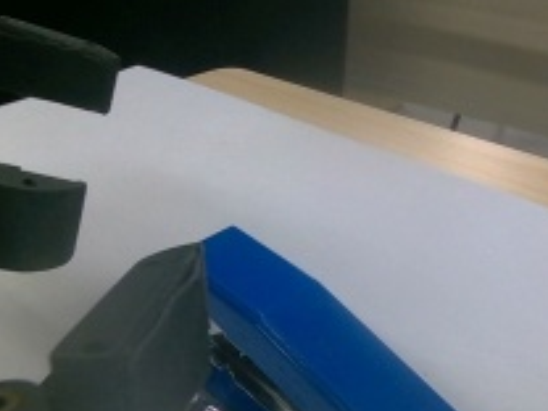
How far back from the lens is the stapler near [351, 385]? Give it in cm. Leave out the unit. -> 14.0
From the camera's viewpoint, is the spot at pixel [140, 125] closer in than the spot at pixel [488, 125]? Yes or no? -> yes
Estimate the camera's range to the spot at pixel [283, 359]. Give it in cm. Leave out the unit. -> 14.9
